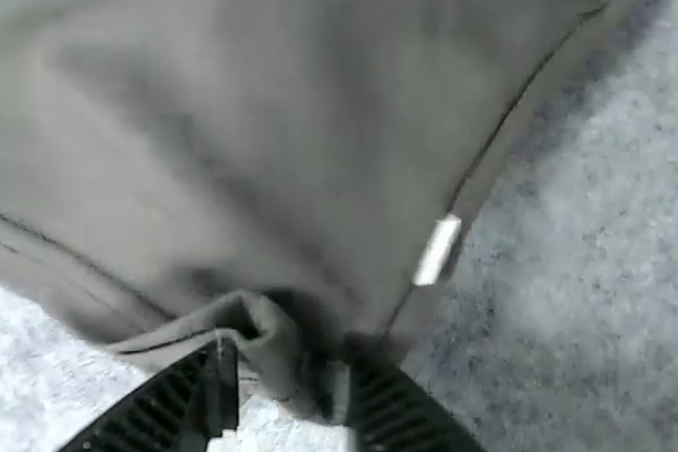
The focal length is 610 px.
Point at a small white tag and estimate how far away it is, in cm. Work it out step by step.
Position in the image: (437, 249)
Edge pixels: (420, 285), (455, 215)
Span in the image = sqrt((455 - 420)^2 + (285 - 215)^2) = 78 px
True span ≈ 1.9 cm
Depth = focal length * true span / span in the image = 610 * 1.9 / 78 = 14.9 cm
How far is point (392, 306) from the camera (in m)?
0.151
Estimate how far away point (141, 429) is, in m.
0.100
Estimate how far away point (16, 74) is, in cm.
15.9
